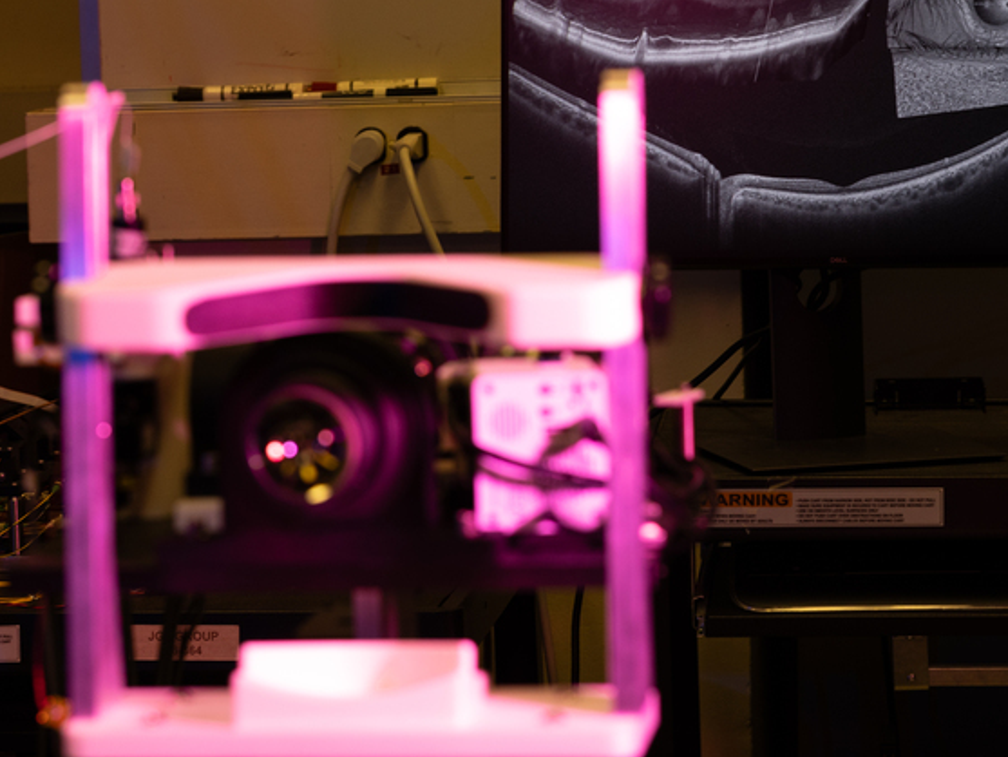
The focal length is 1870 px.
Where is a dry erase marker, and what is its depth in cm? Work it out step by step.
Pixel: (237, 93)
Opposite edges: (172, 95), (303, 89)
Size in pixels = √((303 - 172)² + (95 - 89)²) = 131 px
True size ≈ 12.5 cm
Depth = focal length × true size / size in pixels = 1870 × 12.5 / 131 = 178.4 cm
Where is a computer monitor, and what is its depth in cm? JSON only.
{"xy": [844, 71], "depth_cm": 151.0}
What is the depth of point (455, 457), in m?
1.075
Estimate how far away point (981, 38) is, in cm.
151.8
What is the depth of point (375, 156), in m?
1.760
